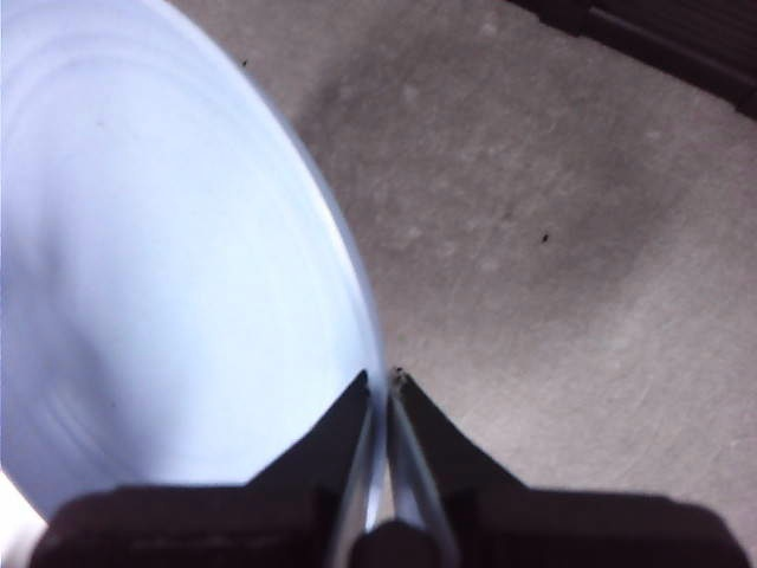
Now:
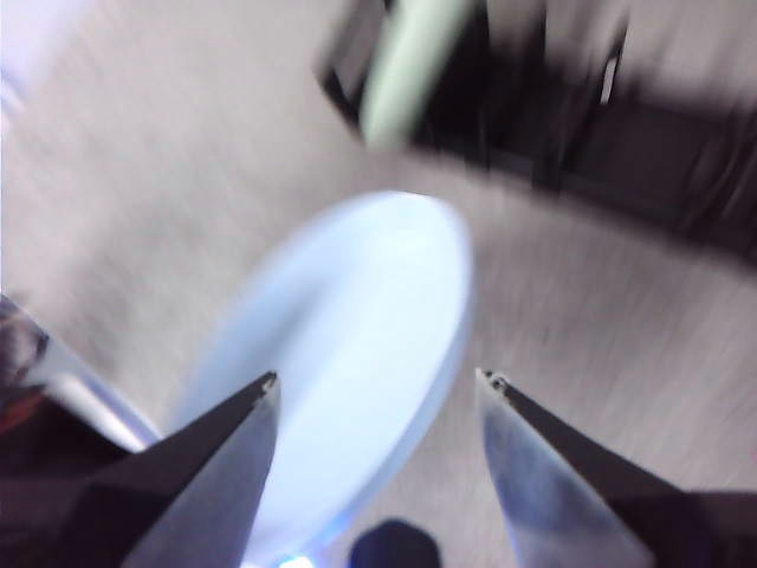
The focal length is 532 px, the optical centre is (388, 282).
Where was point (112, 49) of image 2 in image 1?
out of view
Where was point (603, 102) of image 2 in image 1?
out of view
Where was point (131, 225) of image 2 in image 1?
out of view
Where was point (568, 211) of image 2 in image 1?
[593, 49]
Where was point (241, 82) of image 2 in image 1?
out of view
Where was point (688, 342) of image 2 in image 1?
[739, 258]
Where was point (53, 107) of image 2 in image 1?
out of view
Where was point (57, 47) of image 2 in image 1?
out of view
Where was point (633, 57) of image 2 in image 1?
out of view
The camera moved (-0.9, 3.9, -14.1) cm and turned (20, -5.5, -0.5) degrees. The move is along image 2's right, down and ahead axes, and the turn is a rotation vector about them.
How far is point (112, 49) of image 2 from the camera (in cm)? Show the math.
Same point in image 1: out of view, so can't triangulate
Estimated depth ≈ 70.1 cm
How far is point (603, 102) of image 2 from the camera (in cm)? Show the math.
Same point in image 1: out of view, so can't triangulate
Estimated depth ≈ 44.7 cm
